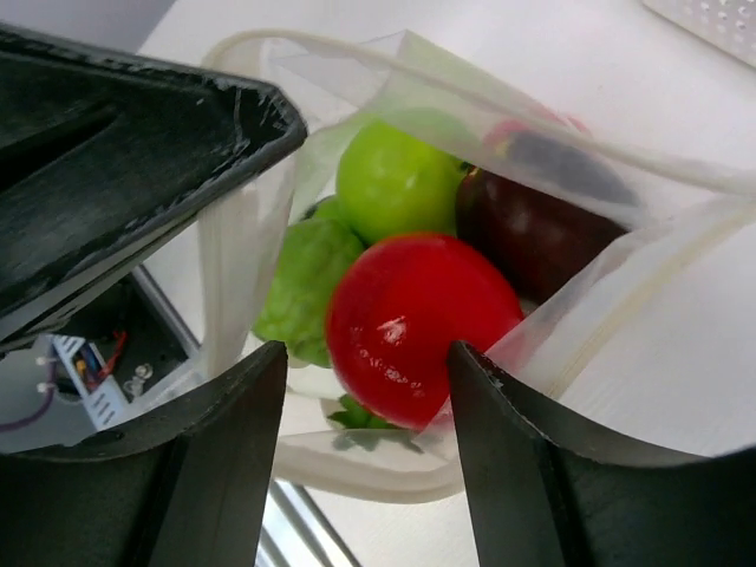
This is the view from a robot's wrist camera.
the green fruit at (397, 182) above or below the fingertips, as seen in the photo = above
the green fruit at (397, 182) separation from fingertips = 98 millimeters
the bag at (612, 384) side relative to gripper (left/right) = right
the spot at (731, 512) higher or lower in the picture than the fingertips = lower
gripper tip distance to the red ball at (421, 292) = 38 millimeters
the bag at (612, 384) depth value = 275 millimeters
